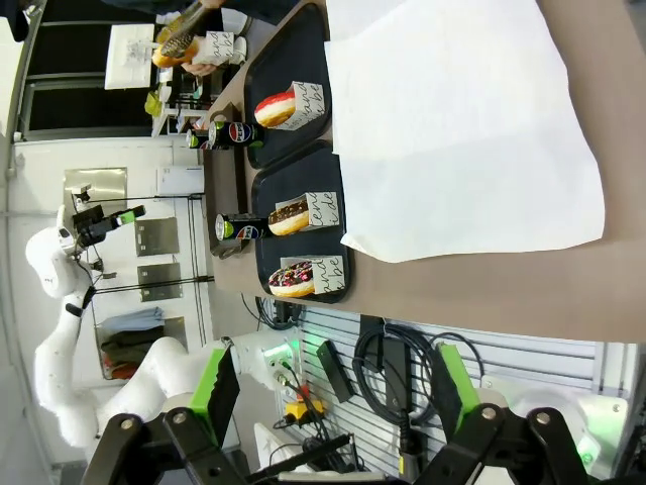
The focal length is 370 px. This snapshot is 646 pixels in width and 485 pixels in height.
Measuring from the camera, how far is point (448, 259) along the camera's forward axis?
1.308ft

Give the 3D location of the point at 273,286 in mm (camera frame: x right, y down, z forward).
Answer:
(-69, 50, 567)

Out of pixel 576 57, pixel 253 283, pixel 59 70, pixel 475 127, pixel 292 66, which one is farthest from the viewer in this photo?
pixel 59 70

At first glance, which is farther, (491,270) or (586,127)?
(491,270)

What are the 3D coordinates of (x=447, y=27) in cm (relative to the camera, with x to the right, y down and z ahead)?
(14.3, -24.9, 33.6)

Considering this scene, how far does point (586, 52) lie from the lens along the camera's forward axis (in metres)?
0.23

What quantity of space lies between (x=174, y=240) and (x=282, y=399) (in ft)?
8.92

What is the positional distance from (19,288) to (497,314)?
12.187ft

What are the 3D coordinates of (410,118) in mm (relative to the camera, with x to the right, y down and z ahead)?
(106, -154, 393)

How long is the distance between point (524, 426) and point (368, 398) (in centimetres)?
59.8

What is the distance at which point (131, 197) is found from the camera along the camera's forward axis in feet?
10.12

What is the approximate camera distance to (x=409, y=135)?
399mm

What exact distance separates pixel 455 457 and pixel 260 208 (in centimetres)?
68.5

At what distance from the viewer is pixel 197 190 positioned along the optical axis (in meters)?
3.19

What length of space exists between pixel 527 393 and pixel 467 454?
1.302 feet

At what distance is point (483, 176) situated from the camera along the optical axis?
0.34 metres

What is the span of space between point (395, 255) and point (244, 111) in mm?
510

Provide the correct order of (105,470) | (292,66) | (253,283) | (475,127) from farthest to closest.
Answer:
(253,283) > (292,66) > (475,127) > (105,470)

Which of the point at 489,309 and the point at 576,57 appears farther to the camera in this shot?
the point at 489,309

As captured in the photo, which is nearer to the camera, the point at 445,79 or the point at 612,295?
the point at 612,295

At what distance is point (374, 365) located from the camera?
24.65 inches

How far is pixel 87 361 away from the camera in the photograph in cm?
286.3

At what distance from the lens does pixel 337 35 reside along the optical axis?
473 mm
